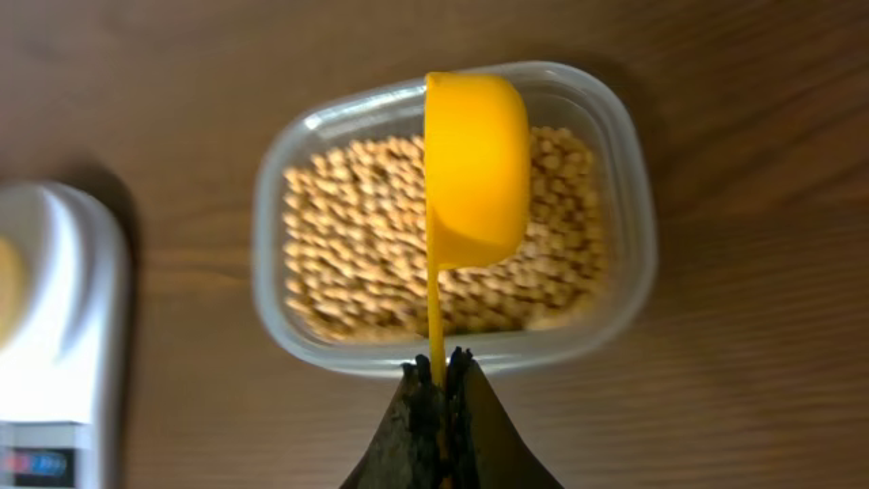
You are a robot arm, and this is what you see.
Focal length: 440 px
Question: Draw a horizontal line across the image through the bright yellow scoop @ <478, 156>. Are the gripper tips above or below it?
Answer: below

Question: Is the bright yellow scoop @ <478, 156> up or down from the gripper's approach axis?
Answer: up

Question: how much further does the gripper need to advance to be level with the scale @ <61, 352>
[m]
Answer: about 0.144 meters

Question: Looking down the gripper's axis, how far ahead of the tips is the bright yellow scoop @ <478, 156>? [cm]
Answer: about 4.4 centimeters

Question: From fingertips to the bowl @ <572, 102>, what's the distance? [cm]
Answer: about 13.6 centimeters

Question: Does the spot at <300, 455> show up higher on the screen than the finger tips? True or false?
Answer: false

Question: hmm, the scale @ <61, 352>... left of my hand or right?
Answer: left

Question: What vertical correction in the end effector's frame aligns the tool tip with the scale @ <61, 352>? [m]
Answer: down 0.103 meters

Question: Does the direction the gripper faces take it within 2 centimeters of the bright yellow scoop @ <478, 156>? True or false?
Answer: false

